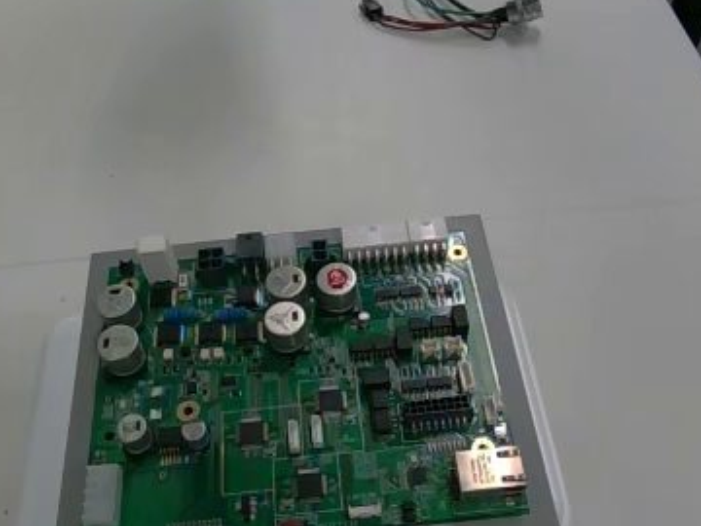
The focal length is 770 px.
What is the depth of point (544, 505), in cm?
28.9
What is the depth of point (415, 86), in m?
0.663
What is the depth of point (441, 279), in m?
0.354
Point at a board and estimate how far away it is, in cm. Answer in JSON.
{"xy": [407, 400], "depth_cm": 31.8}
